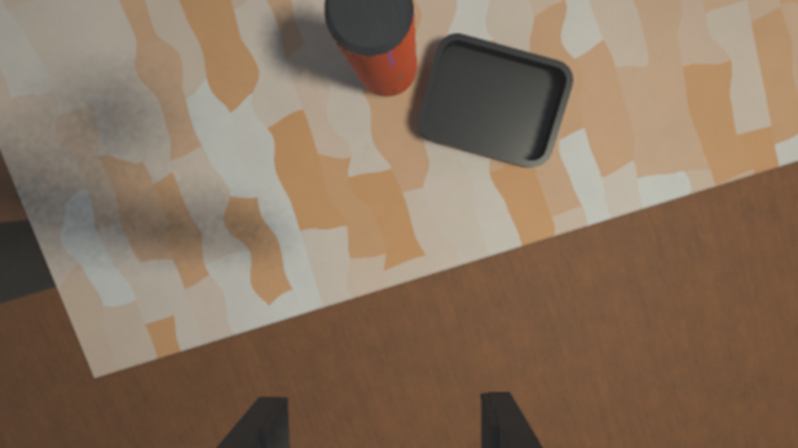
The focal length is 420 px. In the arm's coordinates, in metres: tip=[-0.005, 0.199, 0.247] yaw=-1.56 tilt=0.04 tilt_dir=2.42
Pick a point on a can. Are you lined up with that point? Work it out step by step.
Can: at (374, 26)
Going straight down, the gripper lands at: (409, 261)
Offset right in the image ~ -0.013 m
Offset up in the image ~ 0.165 m
Image right, in the arm's axes = (cos(yaw), sin(yaw)) = (cos(-1.56), sin(-1.56)) = (0.011, -1.000)
Image up, in the arm's axes = (-sin(yaw), cos(yaw)) = (1.000, 0.011)
Move = offset right * image right + offset up * image up = -0.013 * (0.011, -1.000) + 0.165 * (1.000, 0.011) = (0.165, 0.015) m
Goal = tip + move = (-0.005, 0.199) + (0.165, 0.015) = (0.160, 0.214) m
Length of the move = sqrt(0.165**2 + 0.015**2) = 0.166 m
Lined up (within 0.02 m)? 0.166 >= 0.02, so no
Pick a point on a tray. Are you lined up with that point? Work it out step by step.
Tray: at (494, 101)
Going straight down, the gripper lands at: (409, 261)
Offset right in the image ~ 0.078 m
Offset up in the image ~ 0.145 m
Image right, in the arm's axes = (cos(yaw), sin(yaw)) = (cos(-1.56), sin(-1.56)) = (0.011, -1.000)
Image up, in the arm's axes = (-sin(yaw), cos(yaw)) = (1.000, 0.011)
Move = offset right * image right + offset up * image up = 0.078 * (0.011, -1.000) + 0.145 * (1.000, 0.011) = (0.146, -0.076) m
Goal = tip + move = (-0.005, 0.199) + (0.146, -0.076) = (0.141, 0.123) m
Length of the move = sqrt(0.146**2 + (-0.076)**2) = 0.165 m
Lined up (within 0.02 m)? 0.165 >= 0.02, so no
